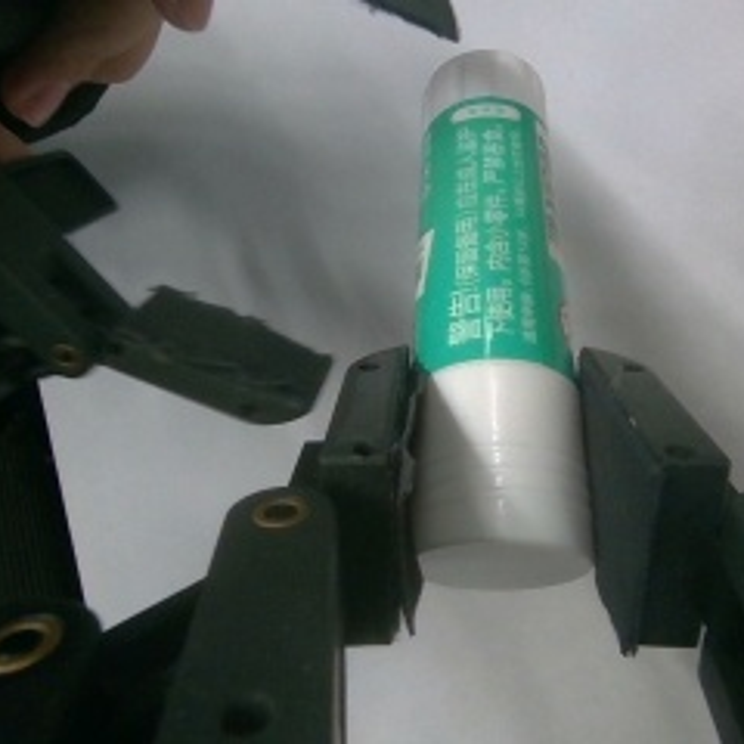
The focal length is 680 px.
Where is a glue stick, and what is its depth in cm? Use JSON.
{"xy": [503, 519], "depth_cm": 7.2}
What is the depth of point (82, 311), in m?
0.124
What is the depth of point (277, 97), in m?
0.294
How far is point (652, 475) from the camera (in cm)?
6.6
